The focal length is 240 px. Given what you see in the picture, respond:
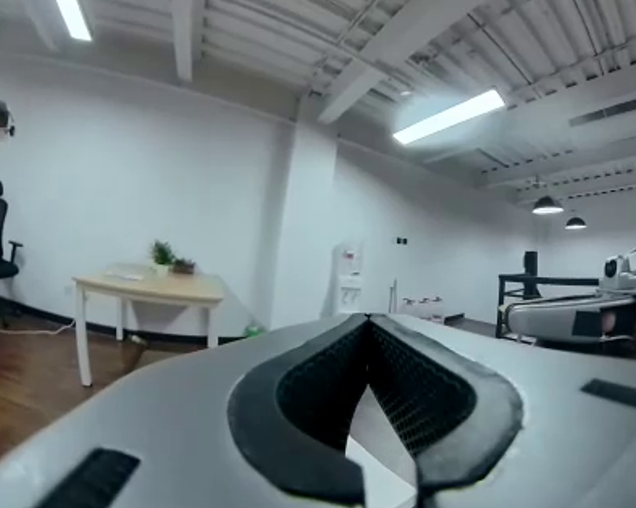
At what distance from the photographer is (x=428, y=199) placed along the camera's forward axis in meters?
3.62

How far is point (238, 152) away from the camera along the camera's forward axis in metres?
2.51

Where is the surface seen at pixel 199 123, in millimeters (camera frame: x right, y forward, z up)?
(-1337, 2313, 1327)

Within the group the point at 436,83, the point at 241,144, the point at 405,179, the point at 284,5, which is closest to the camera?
the point at 284,5

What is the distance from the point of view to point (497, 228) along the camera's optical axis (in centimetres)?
449.8

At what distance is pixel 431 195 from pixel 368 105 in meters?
1.87

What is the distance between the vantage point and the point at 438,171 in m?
3.67

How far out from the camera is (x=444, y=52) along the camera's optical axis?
1481 millimetres

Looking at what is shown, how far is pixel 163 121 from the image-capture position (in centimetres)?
216.8

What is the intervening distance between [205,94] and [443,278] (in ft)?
14.12

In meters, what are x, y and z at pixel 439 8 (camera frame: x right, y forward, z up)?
(0.683, 0.860, 1.454)

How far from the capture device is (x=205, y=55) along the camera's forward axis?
2.05 m

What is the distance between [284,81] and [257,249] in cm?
197.1

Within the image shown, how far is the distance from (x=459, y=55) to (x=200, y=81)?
2.70m

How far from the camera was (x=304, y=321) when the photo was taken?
274.0 centimetres

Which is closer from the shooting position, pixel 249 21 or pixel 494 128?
pixel 249 21

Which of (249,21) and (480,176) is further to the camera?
(480,176)

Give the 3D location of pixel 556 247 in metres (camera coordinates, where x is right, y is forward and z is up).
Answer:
(5.503, 4.141, -0.174)

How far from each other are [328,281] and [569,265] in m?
5.52

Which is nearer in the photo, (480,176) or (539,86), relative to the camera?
(539,86)

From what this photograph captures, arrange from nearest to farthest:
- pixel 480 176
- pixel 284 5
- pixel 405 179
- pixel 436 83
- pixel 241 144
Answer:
pixel 284 5
pixel 436 83
pixel 241 144
pixel 405 179
pixel 480 176

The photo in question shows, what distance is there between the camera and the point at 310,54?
6.191 ft

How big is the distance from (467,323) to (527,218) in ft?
12.31
